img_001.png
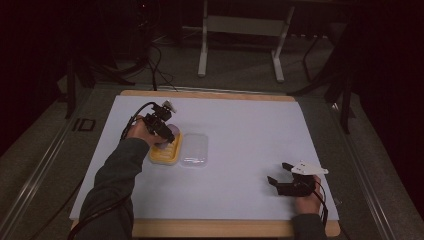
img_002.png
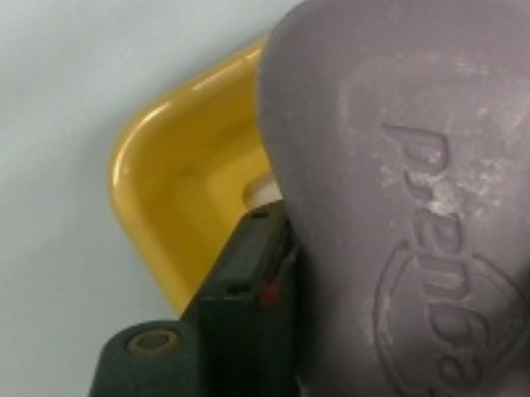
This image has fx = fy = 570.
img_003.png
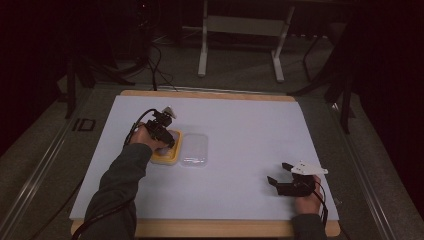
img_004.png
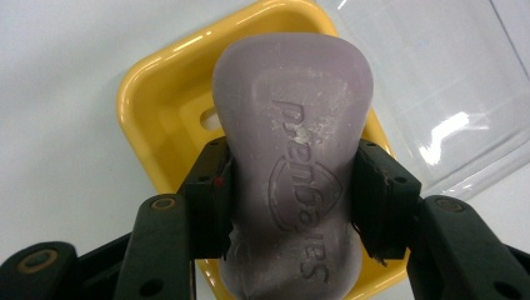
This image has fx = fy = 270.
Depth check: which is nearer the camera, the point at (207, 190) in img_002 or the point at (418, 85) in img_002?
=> point at (418, 85) in img_002
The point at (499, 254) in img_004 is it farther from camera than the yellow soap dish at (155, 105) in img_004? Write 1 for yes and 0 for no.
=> 0
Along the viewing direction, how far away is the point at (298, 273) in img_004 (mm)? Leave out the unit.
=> 78
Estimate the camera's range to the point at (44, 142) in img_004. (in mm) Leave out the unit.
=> 137
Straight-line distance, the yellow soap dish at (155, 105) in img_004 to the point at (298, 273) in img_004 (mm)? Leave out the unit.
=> 89
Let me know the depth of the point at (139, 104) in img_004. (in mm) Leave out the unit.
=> 108
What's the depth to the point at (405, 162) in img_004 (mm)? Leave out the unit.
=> 147
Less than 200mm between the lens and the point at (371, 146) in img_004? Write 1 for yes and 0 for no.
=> 1
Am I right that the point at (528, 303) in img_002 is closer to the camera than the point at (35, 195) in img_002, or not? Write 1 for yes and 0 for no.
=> 1
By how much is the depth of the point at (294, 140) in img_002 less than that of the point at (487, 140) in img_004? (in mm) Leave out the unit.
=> 71
